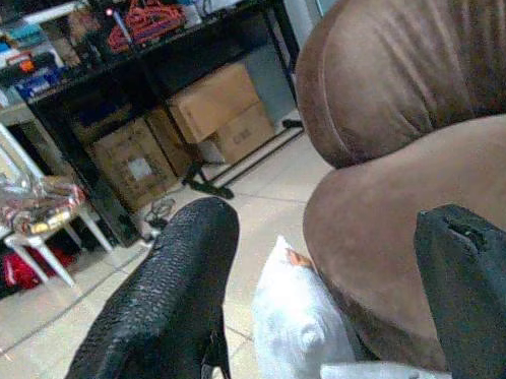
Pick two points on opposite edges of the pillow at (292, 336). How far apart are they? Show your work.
True span ~ 14.5 cm
Edges: (255, 344), (350, 325)
Span in the image = sqrt((350 - 255)**2 + (344 - 325)**2) = 97 px
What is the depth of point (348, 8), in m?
0.783
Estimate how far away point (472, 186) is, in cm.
55.5
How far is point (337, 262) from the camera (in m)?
0.589
